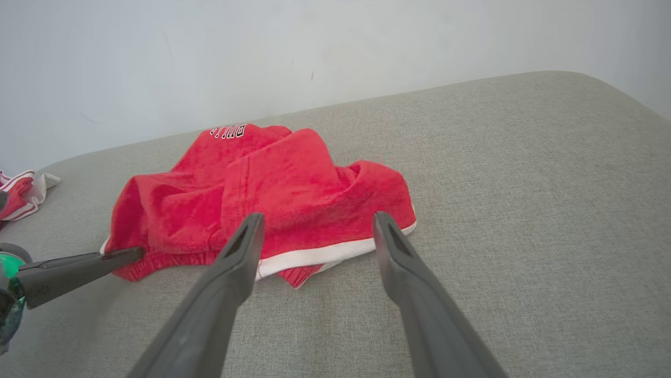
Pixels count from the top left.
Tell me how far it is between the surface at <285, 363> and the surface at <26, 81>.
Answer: About 86.8 cm, straight-line.
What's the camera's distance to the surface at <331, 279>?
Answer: About 20.2 cm from the camera.
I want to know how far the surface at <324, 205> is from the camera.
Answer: About 18.2 cm from the camera.
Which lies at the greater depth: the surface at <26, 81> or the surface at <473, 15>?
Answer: The surface at <26, 81>, by depth.
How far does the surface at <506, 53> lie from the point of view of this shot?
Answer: 50.8 cm.
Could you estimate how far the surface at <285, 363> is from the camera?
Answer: Looks like 17.2 cm.
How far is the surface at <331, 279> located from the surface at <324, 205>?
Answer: About 6.0 cm, straight-line.
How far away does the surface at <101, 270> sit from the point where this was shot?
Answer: I'd say 19.7 cm.
